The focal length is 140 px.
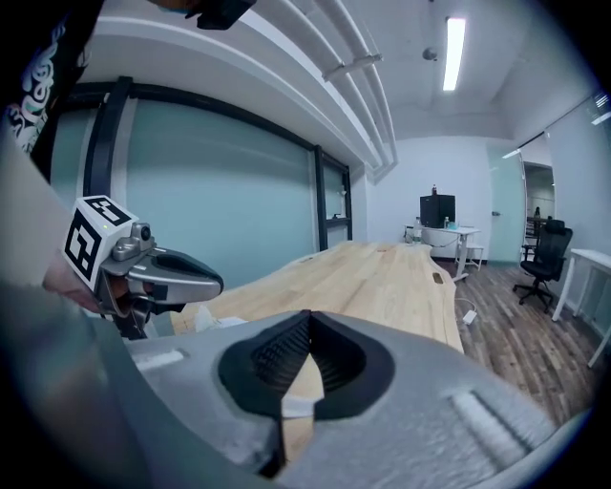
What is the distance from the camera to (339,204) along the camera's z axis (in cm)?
221.5

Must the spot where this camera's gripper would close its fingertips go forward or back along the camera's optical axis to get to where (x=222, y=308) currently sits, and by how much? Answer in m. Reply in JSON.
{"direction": "forward", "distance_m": 0.292}

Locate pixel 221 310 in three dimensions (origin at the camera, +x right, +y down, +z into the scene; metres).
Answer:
(-0.269, 0.222, 0.386)

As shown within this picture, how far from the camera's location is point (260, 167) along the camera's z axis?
1022 millimetres

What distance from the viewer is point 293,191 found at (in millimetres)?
1343

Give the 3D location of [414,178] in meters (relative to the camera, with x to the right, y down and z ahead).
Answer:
(2.197, -1.270, 2.453)

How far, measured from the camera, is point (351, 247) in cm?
111.4

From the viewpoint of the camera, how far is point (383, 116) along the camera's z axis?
1.150m

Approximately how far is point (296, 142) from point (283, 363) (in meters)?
1.610

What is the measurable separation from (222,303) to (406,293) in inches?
24.47

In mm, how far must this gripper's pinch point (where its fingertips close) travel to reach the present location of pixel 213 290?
113

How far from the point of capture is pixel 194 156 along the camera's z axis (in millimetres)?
644

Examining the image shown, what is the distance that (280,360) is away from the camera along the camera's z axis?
0.211 ft

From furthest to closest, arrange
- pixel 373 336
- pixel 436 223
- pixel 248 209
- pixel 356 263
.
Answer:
pixel 436 223 > pixel 248 209 > pixel 356 263 > pixel 373 336

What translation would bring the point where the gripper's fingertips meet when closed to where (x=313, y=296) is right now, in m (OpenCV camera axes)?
(0.025, 0.136, 0.356)

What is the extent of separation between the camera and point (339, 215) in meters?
2.140

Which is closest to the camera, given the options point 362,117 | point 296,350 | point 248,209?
point 296,350

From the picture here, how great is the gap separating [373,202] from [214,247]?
9.581 ft

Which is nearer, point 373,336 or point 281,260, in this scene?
point 373,336

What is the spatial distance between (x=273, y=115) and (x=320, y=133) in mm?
507

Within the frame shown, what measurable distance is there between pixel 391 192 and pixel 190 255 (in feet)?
11.231

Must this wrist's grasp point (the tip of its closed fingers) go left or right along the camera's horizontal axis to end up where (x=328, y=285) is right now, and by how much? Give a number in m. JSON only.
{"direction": "right", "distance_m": 0.086}

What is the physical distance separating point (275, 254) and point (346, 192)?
64.42 inches

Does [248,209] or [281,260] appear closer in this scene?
[248,209]

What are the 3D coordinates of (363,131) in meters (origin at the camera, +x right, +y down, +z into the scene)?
(0.784, -1.543, 1.703)

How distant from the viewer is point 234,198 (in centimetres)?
88.7

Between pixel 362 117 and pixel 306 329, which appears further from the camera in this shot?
pixel 362 117
